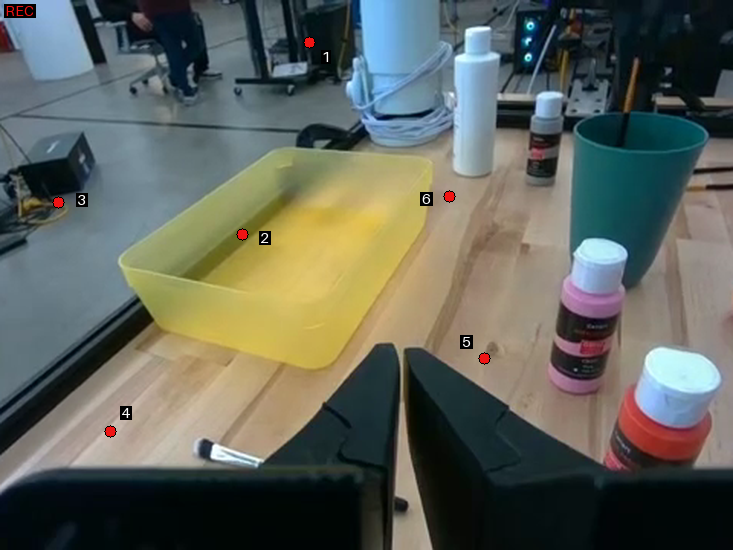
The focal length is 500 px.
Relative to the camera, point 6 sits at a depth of 0.564m.
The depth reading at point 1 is 3.693m.
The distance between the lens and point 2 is 0.509m.
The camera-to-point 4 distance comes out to 0.321m.
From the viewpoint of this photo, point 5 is 0.357m away.
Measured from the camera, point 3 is 2.543m away.
